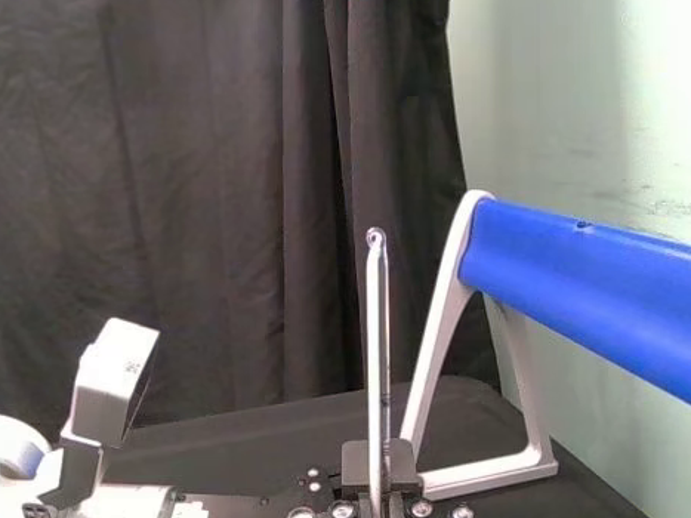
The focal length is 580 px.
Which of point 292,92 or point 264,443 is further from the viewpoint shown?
point 292,92

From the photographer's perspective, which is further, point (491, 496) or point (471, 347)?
point (471, 347)

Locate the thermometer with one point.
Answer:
(376, 357)

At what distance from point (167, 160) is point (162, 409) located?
53.0 centimetres

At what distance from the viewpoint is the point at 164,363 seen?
123.0 cm

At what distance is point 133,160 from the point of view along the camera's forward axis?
1.153 metres

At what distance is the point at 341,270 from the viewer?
1042 mm

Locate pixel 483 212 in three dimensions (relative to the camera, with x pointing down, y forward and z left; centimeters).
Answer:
(-3.7, 46.3, -10.9)

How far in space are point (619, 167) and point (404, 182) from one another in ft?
1.042

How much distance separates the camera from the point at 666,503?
85.7 cm

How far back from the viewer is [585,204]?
94.0 cm

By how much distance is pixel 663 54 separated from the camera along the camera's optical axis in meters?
0.742

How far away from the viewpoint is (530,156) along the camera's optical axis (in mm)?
1071

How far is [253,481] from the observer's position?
0.576 m

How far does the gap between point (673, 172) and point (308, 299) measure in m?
0.594

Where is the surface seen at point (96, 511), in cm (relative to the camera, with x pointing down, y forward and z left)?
(13.8, 31.8, 13.6)

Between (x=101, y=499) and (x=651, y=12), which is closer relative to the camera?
(x=101, y=499)

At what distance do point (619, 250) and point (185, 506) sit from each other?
28.1cm
